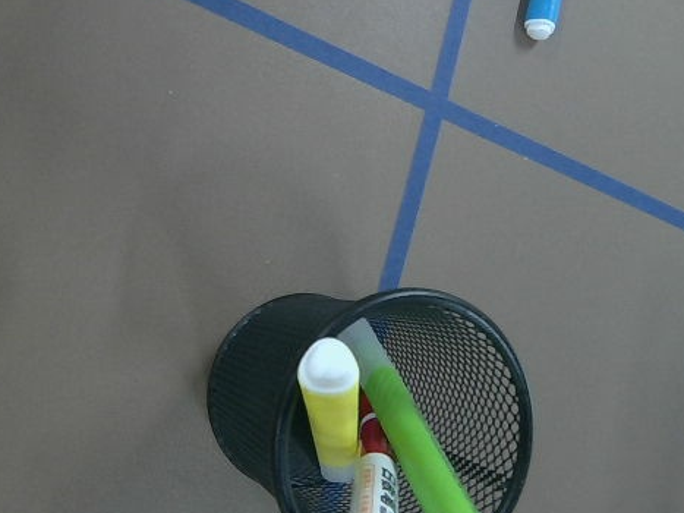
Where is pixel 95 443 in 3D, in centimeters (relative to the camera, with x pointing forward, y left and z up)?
(26.2, 9.4, -7.1)

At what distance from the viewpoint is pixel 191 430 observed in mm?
276

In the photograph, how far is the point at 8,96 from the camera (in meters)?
0.25

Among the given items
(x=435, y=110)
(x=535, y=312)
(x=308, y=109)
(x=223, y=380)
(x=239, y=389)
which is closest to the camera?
(x=239, y=389)

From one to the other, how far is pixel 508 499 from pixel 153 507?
138 mm

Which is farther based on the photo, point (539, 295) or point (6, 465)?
point (539, 295)

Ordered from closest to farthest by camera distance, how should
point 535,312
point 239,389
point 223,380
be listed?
point 239,389 → point 223,380 → point 535,312

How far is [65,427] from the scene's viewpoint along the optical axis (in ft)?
0.84

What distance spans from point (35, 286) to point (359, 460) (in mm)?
137

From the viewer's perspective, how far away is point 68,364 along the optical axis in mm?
258

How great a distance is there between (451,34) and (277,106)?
10.0 cm

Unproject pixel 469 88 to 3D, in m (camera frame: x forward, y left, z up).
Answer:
(0.335, -0.063, 0.083)

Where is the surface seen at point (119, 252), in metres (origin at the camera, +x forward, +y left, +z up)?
(0.266, 0.087, 0.001)

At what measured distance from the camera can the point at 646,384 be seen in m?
0.38

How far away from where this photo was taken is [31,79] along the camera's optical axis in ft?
0.84

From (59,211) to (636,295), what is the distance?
298 millimetres

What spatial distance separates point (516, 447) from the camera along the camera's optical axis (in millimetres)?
231

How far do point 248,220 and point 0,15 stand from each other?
0.392ft

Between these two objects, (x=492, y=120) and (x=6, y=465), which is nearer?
(x=6, y=465)

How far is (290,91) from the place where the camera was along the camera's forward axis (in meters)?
0.30

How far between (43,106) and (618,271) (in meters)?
0.30

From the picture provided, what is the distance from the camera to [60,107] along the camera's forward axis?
25.9 cm

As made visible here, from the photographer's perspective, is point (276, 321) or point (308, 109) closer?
point (276, 321)
